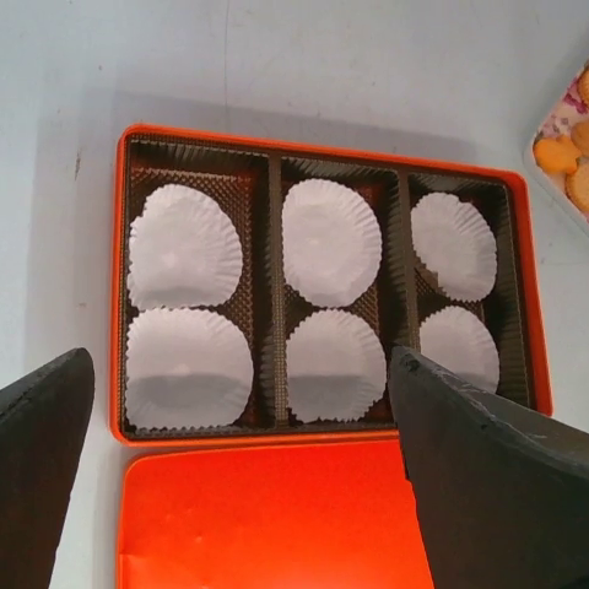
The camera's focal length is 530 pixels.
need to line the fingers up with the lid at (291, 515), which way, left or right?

right

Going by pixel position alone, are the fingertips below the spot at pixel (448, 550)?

no

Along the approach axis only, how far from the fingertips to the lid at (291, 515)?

3.6 centimetres

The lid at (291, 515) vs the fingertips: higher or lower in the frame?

lower

